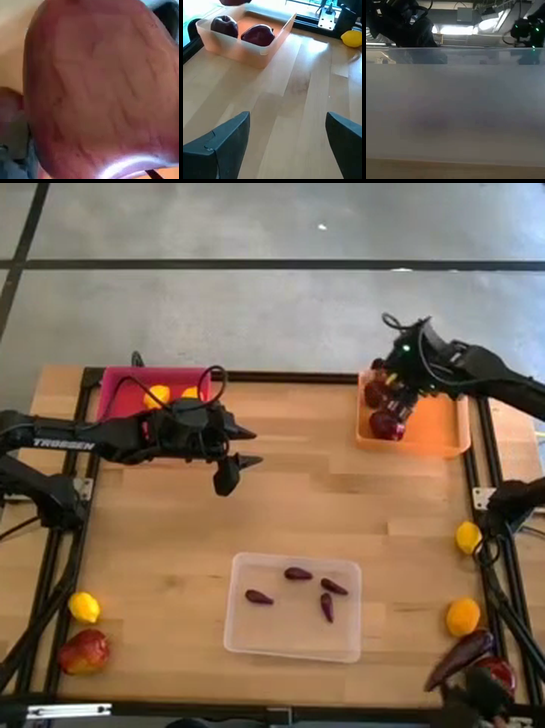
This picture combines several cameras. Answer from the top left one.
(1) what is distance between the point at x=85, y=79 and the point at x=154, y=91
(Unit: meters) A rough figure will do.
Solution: 0.02
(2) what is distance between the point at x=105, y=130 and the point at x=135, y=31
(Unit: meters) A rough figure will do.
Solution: 0.03
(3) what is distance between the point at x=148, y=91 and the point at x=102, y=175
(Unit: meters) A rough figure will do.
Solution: 0.03
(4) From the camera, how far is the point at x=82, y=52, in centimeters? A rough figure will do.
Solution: 8
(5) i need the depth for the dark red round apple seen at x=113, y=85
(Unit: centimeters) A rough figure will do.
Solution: 8
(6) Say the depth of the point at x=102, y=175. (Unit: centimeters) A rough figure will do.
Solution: 8
